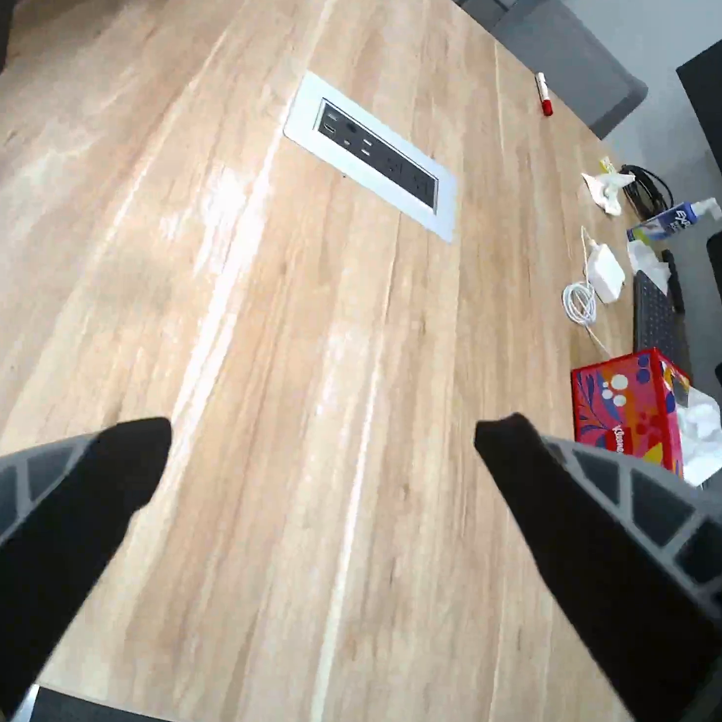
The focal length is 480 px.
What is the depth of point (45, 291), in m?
0.312
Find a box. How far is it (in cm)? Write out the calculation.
Location: (623, 395)
Endpoints: (573, 405), (676, 414)
Apparent size = sqrt((676 - 573)^2 + (414 - 405)^2) = 103 px
True size: about 12.5 cm
Distance from the camera = focal length * true size / apparent size = 480 * 12.5 / 103 = 58.3 cm
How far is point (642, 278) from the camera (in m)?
0.886
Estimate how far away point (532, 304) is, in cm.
64.5
